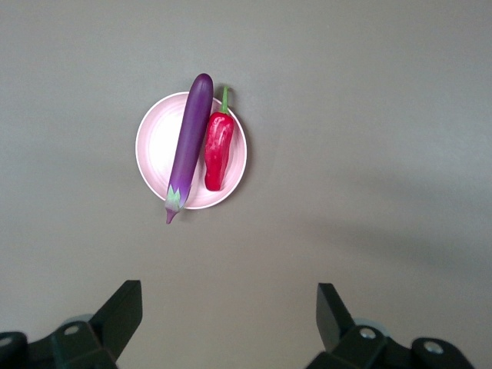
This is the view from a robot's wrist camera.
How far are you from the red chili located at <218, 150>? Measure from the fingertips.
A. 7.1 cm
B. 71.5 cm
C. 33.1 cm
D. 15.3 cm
C
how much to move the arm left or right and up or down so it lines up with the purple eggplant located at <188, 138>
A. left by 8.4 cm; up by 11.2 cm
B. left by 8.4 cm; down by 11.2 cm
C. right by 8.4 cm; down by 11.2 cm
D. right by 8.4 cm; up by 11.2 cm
A
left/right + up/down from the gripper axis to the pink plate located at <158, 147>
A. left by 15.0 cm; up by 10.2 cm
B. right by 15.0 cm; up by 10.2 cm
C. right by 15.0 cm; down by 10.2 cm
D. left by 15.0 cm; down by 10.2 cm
A
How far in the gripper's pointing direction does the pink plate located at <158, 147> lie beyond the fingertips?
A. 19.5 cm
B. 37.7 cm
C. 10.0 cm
B
